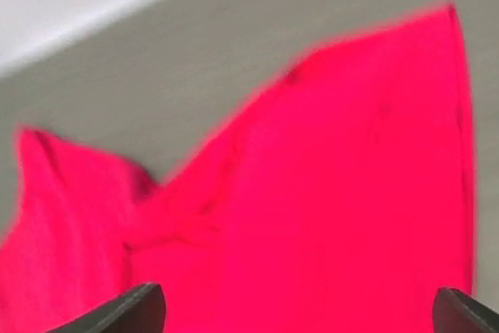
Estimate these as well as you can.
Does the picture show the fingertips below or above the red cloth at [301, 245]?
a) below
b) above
a
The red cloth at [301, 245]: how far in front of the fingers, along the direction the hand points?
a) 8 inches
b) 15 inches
a
